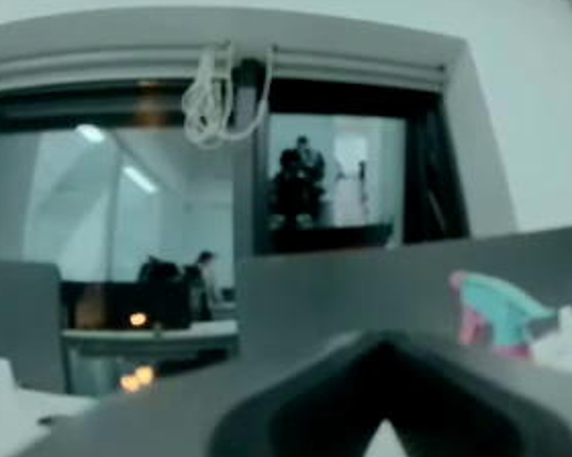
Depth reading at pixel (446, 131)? about 1.055m
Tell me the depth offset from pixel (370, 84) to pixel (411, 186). about 0.236m
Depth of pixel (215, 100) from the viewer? about 0.939m
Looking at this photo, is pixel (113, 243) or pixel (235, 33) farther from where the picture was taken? pixel (113, 243)
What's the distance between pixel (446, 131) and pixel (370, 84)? about 0.361m
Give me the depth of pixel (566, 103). about 0.865m
